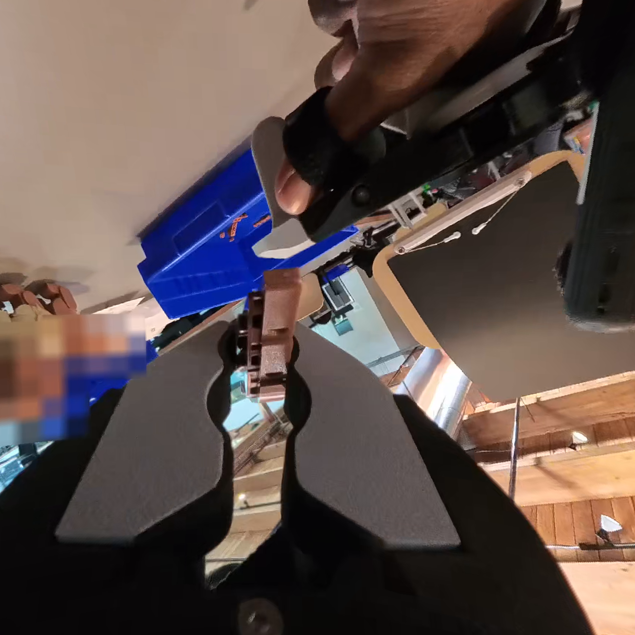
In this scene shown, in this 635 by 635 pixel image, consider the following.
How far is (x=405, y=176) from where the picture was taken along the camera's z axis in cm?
15.1

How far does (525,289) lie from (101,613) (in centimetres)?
78.3

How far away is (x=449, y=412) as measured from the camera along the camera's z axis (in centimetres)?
432.1

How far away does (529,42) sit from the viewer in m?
0.15

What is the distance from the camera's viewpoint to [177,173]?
37.6 cm

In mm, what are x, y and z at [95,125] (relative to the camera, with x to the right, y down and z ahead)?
(-151, -127, 255)

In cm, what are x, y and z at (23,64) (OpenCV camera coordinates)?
(-14.9, -12.6, 18.8)

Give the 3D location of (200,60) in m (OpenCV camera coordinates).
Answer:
(-0.080, -0.166, 0.264)

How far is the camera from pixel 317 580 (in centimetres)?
9.0

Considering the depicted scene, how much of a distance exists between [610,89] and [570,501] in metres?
4.19

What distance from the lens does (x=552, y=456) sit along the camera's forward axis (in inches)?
137.74

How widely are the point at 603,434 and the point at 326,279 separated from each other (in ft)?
10.04

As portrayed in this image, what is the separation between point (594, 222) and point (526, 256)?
1.968 feet

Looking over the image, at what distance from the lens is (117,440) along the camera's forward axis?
73mm

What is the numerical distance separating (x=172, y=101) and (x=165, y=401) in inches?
10.60

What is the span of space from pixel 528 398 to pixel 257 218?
4.72 m

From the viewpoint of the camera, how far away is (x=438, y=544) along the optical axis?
64 mm

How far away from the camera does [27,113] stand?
212 mm
